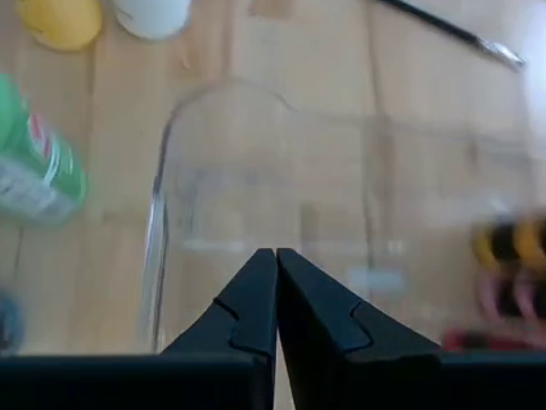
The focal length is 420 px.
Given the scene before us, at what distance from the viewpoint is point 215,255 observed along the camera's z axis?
0.829ft

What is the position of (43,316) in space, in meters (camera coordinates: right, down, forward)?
(-0.130, 0.063, 0.227)

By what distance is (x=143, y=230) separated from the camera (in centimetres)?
24.6

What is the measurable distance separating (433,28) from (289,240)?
0.632 ft

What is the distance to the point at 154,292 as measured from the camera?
0.242 m

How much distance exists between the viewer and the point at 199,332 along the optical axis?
0.063 m

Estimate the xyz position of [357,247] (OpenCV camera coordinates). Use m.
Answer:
(0.054, 0.027, 0.273)

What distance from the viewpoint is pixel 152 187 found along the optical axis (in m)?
0.251

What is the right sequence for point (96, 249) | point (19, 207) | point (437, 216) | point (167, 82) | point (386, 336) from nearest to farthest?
point (386, 336) < point (19, 207) < point (96, 249) < point (167, 82) < point (437, 216)

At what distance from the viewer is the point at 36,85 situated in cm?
24.6

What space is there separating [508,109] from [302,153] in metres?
0.160

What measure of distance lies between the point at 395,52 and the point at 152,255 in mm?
219

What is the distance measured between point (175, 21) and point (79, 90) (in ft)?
0.245

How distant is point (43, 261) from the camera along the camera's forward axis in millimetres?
231

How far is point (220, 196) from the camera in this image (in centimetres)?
25.9

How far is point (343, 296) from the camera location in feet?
0.255

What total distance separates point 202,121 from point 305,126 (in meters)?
0.068

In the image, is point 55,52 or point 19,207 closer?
point 19,207

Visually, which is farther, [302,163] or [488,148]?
[488,148]

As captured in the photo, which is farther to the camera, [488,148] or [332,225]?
[488,148]

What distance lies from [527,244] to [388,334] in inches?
8.87

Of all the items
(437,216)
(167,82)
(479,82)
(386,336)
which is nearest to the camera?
(386,336)

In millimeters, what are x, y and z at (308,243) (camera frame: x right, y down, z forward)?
(22, 24, 266)
